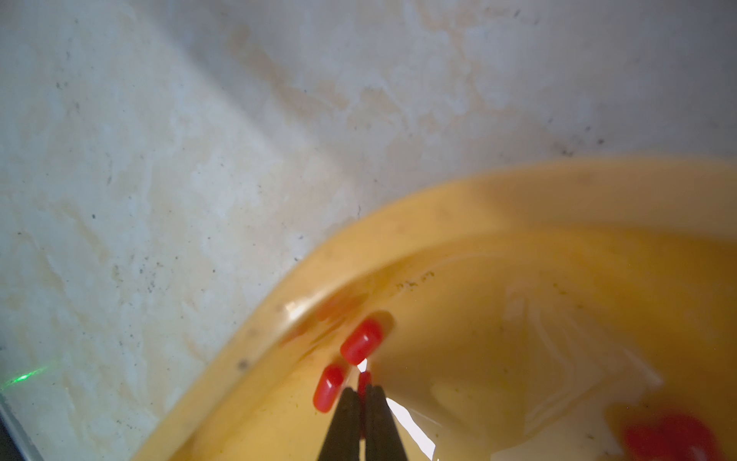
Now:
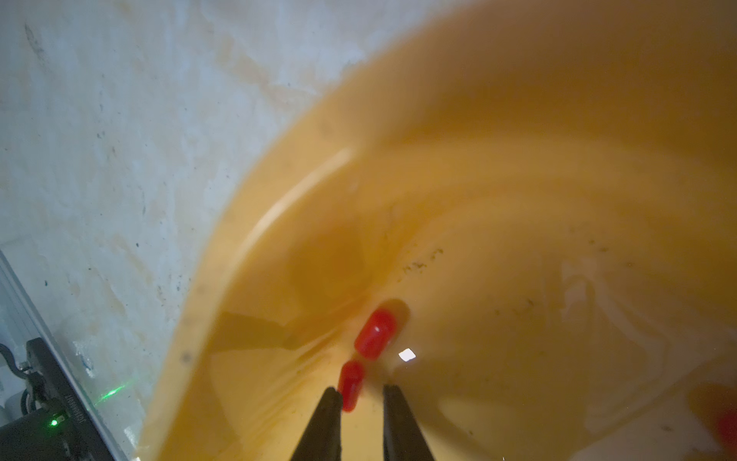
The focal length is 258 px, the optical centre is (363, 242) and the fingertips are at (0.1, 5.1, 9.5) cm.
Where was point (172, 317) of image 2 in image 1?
[128, 301]
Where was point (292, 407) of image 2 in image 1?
[264, 405]
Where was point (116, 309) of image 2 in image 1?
[51, 283]
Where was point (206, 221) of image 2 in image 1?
[189, 206]
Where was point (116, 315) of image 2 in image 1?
[50, 290]
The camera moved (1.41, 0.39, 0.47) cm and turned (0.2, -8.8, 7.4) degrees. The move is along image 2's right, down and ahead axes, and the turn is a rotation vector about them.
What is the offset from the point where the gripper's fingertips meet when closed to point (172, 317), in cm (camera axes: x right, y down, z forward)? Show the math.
Match in image 1: (128, 301)
Lens distortion: small
Without the rotation = (128, 301) rotated by (-0.2, 8.8, -7.4) degrees = (200, 319)
Disparity in x = 200 - 172 = 28 px
Pixels from centre = 200 - 363 = -163 px
Depth = (focal length * move right - pixels from centre * move ahead) / disparity = (258 * 1.41 - (-163) * 0.47) / 28 = (363.78 - (-76.61)) / 28 = 440.39 / 28 = 15.7 cm
Right of the camera ~ -11.7 cm
Down from the camera ~ 4.3 cm
Offset = (right, down, depth) - fingertips = (-11.7, 4.3, 15.7) - (0.1, 5.1, 9.5) = (-11.8, -0.8, 6.2) cm
Would the fingertips close on that exact spot? no
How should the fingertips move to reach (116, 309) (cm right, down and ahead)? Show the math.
Match in image 1: (51, 283)
Lens distortion: small
Without the rotation = (51, 283) rotated by (-0.2, 8.8, -7.4) degrees = (140, 310)
Disparity in x = 140 - 116 = 24 px
Pixels from centre = 140 - 363 = -223 px
Depth = (focal length * move right - pixels from centre * move ahead) / disparity = (258 * 1.41 - (-223) * 0.47) / 24 = (363.78 - (-104.81)) / 24 = 468.59 / 24 = 19.5 cm
Right of the camera ~ -18.7 cm
Down from the camera ~ 4.7 cm
Offset = (right, down, depth) - fingertips = (-18.7, 4.7, 19.5) - (0.1, 5.1, 9.5) = (-18.8, -0.4, 10.0) cm
Would the fingertips close on that exact spot? no
